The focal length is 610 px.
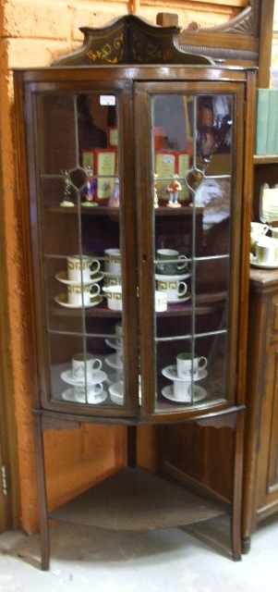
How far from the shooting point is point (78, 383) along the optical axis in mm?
1780

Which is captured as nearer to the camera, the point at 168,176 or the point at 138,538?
the point at 168,176

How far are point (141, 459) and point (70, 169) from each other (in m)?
1.20

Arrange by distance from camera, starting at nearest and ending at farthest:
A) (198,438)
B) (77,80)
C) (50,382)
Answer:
(77,80)
(50,382)
(198,438)

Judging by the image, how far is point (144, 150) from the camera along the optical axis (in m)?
1.52

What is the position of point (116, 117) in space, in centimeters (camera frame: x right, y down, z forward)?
(-5, -44, 151)

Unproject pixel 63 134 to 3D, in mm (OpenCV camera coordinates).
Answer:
(-197, -419, 1589)

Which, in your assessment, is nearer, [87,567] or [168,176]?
[168,176]

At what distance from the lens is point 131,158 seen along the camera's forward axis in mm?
1529

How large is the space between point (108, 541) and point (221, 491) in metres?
0.41

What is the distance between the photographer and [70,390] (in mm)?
1794

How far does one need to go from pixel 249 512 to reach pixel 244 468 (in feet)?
0.50

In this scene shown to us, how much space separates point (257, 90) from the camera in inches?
76.4

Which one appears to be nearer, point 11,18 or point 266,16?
point 11,18

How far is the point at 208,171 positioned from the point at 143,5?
63cm

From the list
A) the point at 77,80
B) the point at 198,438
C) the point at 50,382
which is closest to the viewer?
the point at 77,80

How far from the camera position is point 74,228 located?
1662 millimetres

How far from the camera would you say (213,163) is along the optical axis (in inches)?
64.4

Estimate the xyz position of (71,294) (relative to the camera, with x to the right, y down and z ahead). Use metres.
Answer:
(-0.19, 0.00, 1.72)

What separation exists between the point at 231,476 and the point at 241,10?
5.02 feet

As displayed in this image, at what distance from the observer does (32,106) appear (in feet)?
5.06

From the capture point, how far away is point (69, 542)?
2.03m

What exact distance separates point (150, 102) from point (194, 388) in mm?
810
